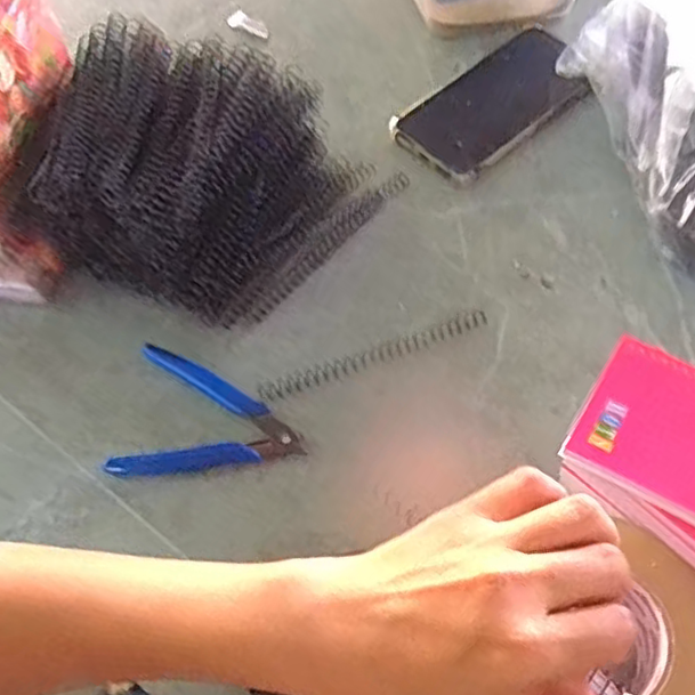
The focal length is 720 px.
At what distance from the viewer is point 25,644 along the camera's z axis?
0.27 meters

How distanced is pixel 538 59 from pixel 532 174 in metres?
0.12

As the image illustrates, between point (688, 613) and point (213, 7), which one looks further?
point (213, 7)

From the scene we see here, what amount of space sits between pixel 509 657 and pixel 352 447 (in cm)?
25.8

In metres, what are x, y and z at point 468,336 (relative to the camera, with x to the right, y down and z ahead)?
(0.084, -0.005, 0.492)

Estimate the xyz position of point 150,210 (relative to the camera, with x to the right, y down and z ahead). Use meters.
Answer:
(-0.114, -0.076, 0.464)

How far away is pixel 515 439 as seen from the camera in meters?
0.45

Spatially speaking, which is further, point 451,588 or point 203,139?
point 203,139

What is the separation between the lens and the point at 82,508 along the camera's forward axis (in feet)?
1.46

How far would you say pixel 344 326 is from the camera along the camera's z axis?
1.639 feet

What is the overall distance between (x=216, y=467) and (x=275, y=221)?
0.569 ft

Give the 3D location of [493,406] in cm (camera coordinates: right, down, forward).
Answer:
(9.6, 4.0, 46.3)

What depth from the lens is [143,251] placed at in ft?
1.56

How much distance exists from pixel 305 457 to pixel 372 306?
11.8 cm

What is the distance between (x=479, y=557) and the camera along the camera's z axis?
0.23 m

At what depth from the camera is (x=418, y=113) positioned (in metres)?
0.60

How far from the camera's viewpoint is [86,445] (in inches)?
18.37

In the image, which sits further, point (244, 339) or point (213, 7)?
point (213, 7)

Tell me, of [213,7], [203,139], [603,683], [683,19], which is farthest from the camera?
[213,7]

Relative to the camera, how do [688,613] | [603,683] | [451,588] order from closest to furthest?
[451,588] < [603,683] < [688,613]

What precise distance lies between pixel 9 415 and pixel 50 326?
2.59 inches

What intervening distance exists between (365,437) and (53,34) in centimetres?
34.7

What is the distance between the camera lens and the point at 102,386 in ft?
1.60
